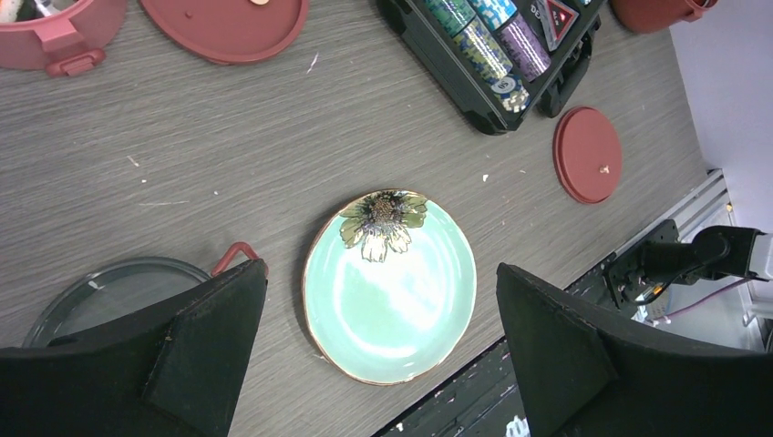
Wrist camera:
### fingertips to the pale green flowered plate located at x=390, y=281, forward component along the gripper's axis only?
Approximately 13.6 cm.

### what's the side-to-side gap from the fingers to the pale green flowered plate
My estimate is 0.7 cm right.

